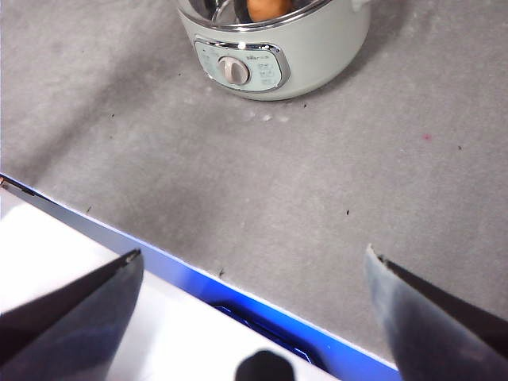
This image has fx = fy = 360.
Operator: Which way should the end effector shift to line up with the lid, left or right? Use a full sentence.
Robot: Relative to the end effector, the lid falls on the left.
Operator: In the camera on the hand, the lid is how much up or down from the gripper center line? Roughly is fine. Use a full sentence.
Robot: Looking through the wrist camera, the vertical separation between the gripper's forward line and the lid is 12 centimeters up.
